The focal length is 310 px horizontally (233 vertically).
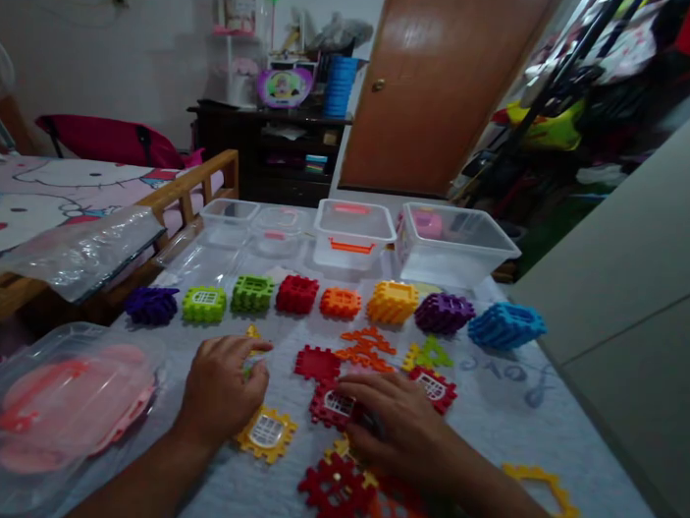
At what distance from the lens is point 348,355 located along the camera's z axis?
40.7 centimetres

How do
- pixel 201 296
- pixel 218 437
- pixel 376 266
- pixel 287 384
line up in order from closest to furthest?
pixel 218 437, pixel 287 384, pixel 201 296, pixel 376 266

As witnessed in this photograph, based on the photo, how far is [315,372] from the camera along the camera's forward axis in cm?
37.6

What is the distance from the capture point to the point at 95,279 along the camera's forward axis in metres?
0.367

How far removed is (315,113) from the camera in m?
1.787

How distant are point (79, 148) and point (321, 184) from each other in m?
1.298

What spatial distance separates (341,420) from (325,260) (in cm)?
35.7

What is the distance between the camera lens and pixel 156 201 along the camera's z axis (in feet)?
1.828

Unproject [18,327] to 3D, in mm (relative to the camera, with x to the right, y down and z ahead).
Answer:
(-415, 119, 311)

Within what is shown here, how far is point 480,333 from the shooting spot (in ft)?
1.608

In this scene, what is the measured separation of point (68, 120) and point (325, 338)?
1.462 m

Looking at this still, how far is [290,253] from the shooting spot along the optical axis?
61.2cm

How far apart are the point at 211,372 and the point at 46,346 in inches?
8.86

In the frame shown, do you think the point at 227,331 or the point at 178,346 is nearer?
the point at 178,346

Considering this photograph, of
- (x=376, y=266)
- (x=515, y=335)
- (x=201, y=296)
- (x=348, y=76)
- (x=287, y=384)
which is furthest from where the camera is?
(x=348, y=76)

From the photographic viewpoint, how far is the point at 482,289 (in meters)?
0.620

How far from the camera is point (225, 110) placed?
1659mm

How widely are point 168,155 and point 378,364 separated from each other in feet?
4.243

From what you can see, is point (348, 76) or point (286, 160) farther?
point (286, 160)

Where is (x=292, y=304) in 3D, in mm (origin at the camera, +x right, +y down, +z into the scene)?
(-78, 86, 432)

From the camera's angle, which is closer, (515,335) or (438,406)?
(438,406)

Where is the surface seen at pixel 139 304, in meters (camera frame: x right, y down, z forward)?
(-0.264, 0.079, 0.348)

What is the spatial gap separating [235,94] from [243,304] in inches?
77.03
